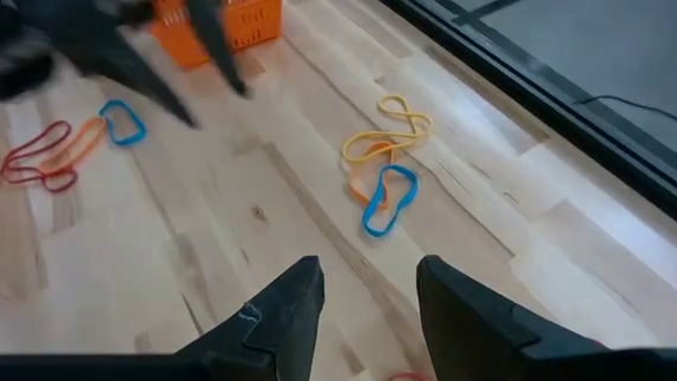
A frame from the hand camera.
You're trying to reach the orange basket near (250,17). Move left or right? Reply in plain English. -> The lateral correction needed for the orange basket near (250,17) is to the left.
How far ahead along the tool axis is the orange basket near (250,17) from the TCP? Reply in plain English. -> In the pointing direction, the distance still to close between the jaws and the orange basket near (250,17) is 37.3 cm.
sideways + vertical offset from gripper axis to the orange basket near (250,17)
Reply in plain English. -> The in-plane displacement from the gripper axis to the orange basket near (250,17) amounts to 10.9 cm left and 10.8 cm up.
